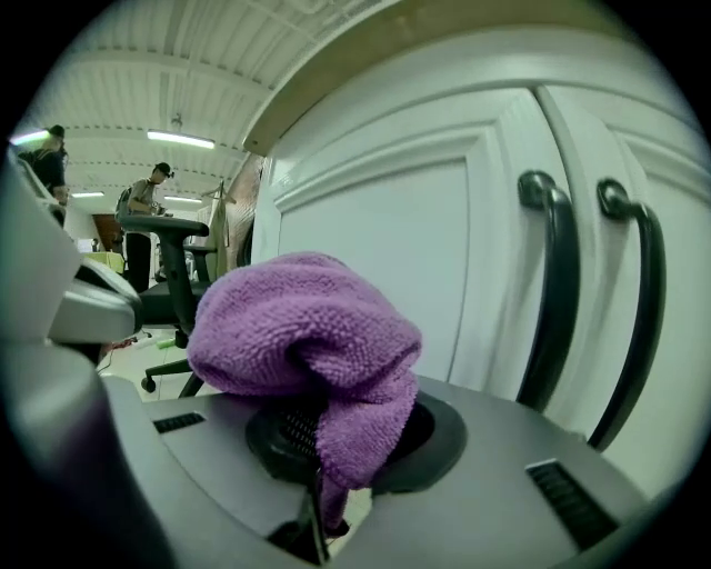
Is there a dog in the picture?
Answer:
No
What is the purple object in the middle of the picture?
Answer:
A cloth
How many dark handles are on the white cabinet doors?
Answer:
Two
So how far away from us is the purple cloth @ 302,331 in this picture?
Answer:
5.2 centimeters
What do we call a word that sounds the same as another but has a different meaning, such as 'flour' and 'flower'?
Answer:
It is called a homophone.
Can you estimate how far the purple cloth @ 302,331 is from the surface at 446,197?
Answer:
9.1 centimeters
